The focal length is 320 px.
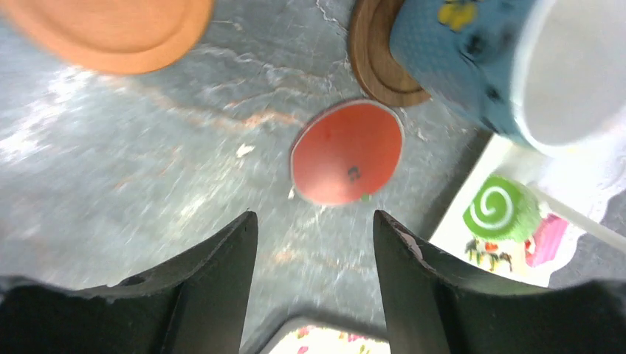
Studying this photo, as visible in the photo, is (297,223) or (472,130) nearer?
(297,223)

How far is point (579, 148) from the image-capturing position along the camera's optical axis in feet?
0.43

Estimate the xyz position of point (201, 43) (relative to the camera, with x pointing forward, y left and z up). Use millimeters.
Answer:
(164, 60, 70)

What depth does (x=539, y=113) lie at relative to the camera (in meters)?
0.12

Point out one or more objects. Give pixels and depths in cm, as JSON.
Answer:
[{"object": "table", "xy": [148, 162], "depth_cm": 18.1}, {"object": "teal cup", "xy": [457, 51], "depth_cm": 12.6}, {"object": "brown saucer", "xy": [381, 59], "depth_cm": 19.7}, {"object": "orange saucer", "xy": [111, 29], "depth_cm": 14.3}]

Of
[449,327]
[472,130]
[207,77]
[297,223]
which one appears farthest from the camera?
[472,130]

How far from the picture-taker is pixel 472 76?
121 mm

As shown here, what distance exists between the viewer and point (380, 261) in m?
0.13

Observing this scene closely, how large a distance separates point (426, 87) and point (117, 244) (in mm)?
205

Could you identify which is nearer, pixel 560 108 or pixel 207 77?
pixel 560 108

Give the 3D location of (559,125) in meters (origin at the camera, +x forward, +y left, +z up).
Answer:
(0.126, -0.096, 0.021)

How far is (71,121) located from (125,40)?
0.166 ft

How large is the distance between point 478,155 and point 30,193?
313 millimetres

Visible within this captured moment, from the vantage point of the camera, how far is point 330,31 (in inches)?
7.26

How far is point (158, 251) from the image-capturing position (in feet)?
0.68

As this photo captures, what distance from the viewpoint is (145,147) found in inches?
6.97

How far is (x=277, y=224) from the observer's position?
9.19 inches

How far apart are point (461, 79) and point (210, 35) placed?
0.403ft
